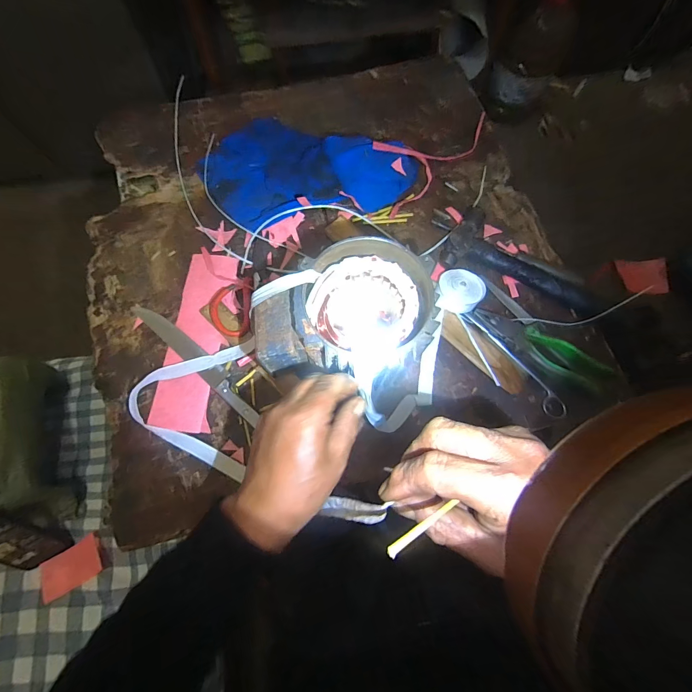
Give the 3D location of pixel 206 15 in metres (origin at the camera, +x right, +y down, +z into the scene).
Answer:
(-0.433, -1.026, 1.062)

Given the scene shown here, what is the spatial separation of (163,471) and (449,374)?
41.2 cm

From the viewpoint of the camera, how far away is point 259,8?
42.81 inches

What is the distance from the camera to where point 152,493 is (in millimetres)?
438

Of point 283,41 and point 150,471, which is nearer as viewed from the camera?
point 150,471

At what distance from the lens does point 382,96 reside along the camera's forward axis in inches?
25.79

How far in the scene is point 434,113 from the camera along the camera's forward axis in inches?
25.39

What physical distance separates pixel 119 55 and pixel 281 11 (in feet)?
2.072

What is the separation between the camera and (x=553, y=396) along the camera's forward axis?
481mm

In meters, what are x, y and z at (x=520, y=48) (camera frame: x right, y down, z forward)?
(0.662, -1.130, 1.298)

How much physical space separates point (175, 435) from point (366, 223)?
0.431 metres

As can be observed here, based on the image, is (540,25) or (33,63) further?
(540,25)

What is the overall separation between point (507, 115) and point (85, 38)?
1.627 m

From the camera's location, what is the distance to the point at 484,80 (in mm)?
1298

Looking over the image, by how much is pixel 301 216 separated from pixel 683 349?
127.3 centimetres

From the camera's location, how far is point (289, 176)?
583mm

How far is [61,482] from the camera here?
597mm

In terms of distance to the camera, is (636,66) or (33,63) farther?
(636,66)

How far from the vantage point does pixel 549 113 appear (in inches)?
57.23

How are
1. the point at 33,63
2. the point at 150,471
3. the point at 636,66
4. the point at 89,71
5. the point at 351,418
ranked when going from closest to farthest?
the point at 351,418 → the point at 150,471 → the point at 33,63 → the point at 89,71 → the point at 636,66

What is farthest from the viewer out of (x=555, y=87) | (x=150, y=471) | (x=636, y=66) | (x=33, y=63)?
(x=636, y=66)

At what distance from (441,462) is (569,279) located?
46.9 cm

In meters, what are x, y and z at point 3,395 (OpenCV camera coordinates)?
(-0.514, 0.075, 0.513)
